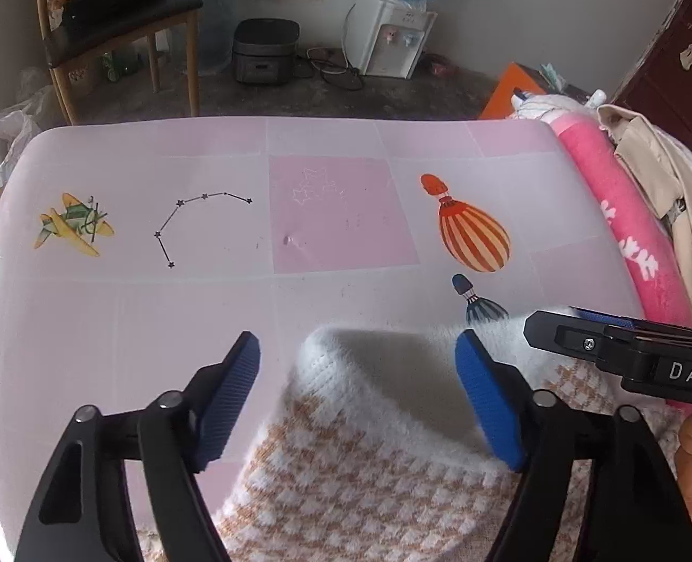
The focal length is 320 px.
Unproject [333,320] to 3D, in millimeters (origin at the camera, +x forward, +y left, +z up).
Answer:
(183, 7, -22)

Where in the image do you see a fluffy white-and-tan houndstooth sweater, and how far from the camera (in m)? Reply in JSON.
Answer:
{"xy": [357, 498], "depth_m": 0.110}

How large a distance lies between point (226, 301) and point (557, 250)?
0.841 feet

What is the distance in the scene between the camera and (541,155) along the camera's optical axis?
0.889ft

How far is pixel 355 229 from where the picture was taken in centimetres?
21.3

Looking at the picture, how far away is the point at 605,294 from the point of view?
216 millimetres

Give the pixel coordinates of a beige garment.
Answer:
(672,193)

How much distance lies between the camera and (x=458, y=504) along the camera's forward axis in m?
0.12

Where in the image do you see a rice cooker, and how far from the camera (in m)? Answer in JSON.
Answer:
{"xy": [267, 51], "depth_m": 0.852}

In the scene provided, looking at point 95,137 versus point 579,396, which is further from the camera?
point 95,137

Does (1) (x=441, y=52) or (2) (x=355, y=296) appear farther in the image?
(1) (x=441, y=52)

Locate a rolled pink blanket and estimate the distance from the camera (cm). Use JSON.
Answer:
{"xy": [619, 235], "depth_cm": 26.0}

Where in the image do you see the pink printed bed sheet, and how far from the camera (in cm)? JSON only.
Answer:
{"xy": [146, 340], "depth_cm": 15.2}

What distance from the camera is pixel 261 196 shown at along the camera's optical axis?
208mm

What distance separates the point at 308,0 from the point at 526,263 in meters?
1.40

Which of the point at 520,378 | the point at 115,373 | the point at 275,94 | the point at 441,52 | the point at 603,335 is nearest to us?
the point at 520,378

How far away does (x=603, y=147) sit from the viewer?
0.942ft

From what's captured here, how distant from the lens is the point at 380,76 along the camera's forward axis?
1198mm

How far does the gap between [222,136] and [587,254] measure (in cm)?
33.0

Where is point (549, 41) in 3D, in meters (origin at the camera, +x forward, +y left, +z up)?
(1.205, -1.192, 1.380)

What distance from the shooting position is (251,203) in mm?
204

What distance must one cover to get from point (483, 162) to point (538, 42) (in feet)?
6.08

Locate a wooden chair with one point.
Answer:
[120, 20]
